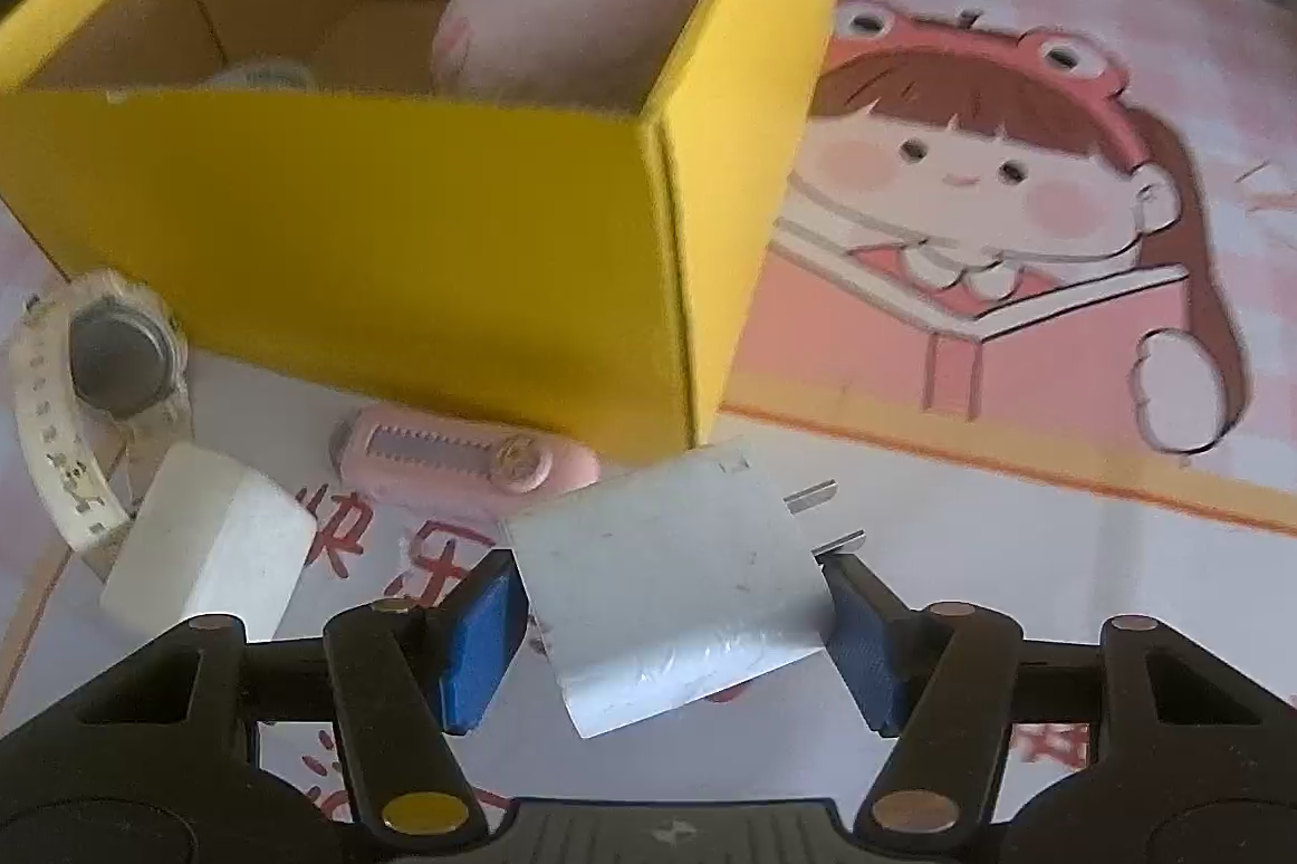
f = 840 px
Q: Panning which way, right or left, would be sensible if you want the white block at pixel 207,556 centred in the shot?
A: Left
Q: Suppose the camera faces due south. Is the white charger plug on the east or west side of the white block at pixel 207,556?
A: West
